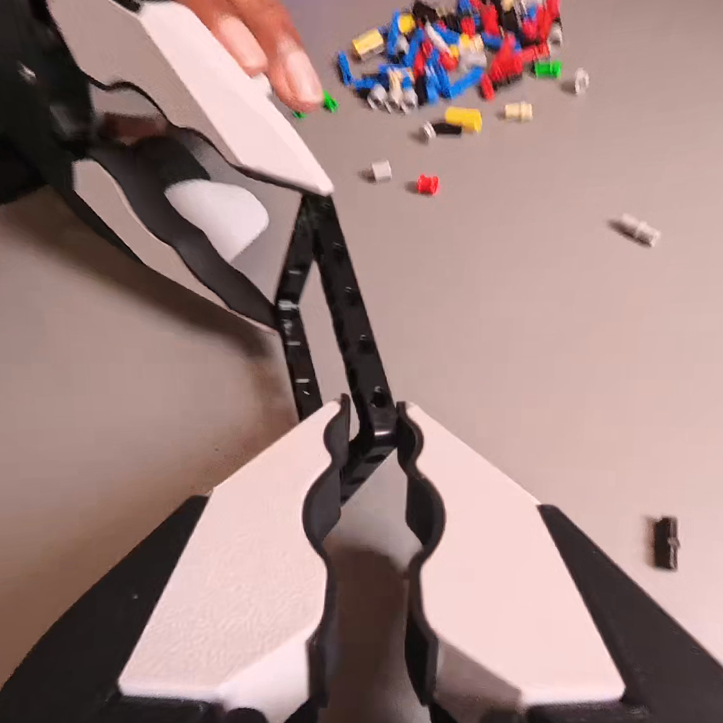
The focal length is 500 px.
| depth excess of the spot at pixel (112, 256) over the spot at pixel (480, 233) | 4.7 cm. |
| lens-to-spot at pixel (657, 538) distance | 14.2 cm. |
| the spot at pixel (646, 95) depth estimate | 25.7 cm. |
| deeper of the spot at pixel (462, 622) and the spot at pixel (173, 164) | The spot at pixel (173, 164). |
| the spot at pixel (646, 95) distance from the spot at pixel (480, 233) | 10.9 cm. |
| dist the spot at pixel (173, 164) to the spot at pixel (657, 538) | 23.0 cm. |
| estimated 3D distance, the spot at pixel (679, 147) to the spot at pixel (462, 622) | 24.5 cm. |
